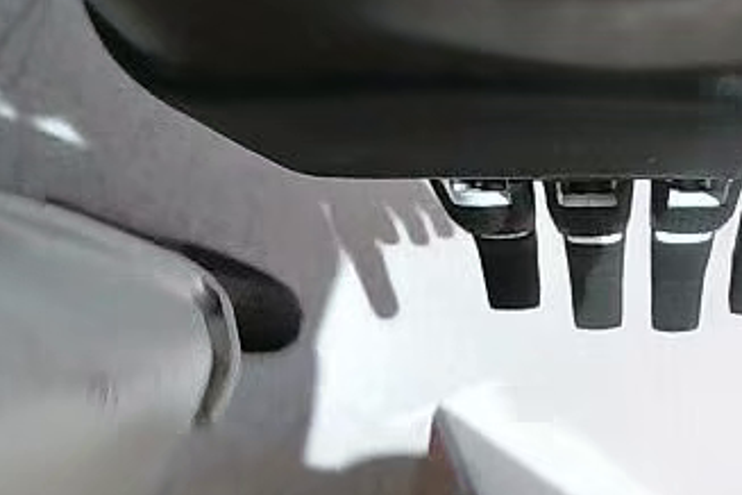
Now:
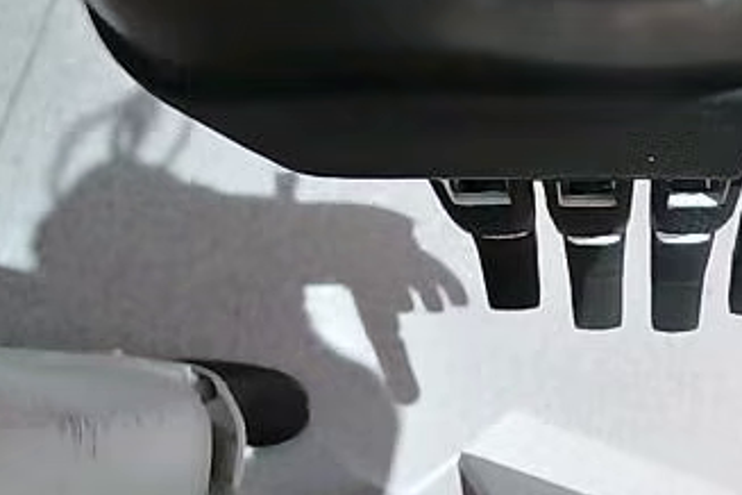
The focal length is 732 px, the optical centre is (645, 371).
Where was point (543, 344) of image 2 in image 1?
[545, 321]
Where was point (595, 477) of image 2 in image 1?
[559, 463]
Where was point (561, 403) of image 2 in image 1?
[547, 382]
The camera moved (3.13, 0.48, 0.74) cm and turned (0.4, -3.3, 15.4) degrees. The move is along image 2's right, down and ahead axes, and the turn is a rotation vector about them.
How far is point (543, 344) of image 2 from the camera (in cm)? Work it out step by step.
In image 1: (545, 321)
Lens distortion: small
Corrected for the turn = (545, 321) rotated by (-0.4, 3.3, -15.4) degrees = (578, 349)
Disparity in x = 578 - 543 = 35 px
Pixels from centre = 578 - 645 = -67 px
Depth = (focal length × move right - pixels from centre × move ahead) / disparity = (732 × 3.13 - (-67) × 0.74) / 35 = (2291.16 - (-49.58)) / 35 = 2340.74 / 35 = 66.9 cm
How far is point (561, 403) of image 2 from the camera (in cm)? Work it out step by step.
In image 1: (547, 382)
Lens distortion: small
Corrected for the turn = (547, 382) rotated by (-0.4, 3.3, -15.4) degrees = (596, 407)
Disparity in x = 596 - 561 = 35 px
Pixels from centre = 596 - 645 = -49 px
Depth = (focal length × move right - pixels from centre × move ahead) / disparity = (732 × 3.13 - (-49) × 0.74) / 35 = (2291.16 - (-36.26)) / 35 = 2327.42 / 35 = 66.5 cm
